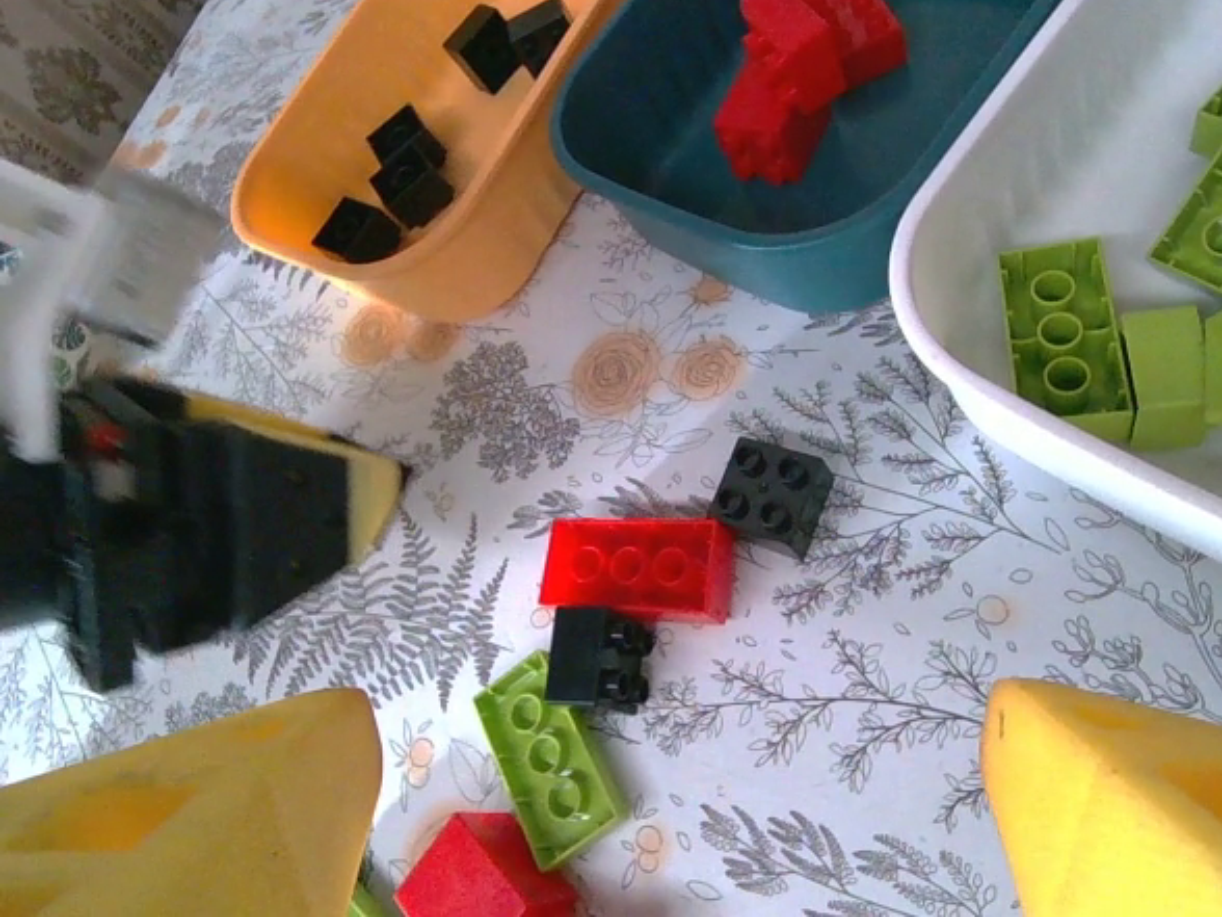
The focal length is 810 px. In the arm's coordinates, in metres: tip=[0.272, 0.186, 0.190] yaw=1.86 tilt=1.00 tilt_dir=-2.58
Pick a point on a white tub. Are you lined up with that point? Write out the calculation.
White tub: pixel (1164, 491)
Where the gripper would land if lowered vertically: (913, 806)
Offset right in the image: about 0.075 m
Offset up in the image: about 0.059 m
Image right, in the arm's axes = (cos(yaw), sin(yaw)) = (cos(1.86), sin(1.86)) = (-0.285, 0.958)
Image up, in the arm's axes = (-sin(yaw), cos(yaw)) = (-0.958, -0.285)
Move = offset right * image right + offset up * image up = 0.075 * (-0.285, 0.958) + 0.059 * (-0.958, -0.285) = (-0.078, 0.055) m
Target = tip + move = (0.272, 0.186) + (-0.078, 0.055) = (0.194, 0.241) m
Distance to move = sqrt((-0.078)^2 + 0.055^2) = 0.095 m
Lined up (within 0.02 m)? 0.095 >= 0.02, so no
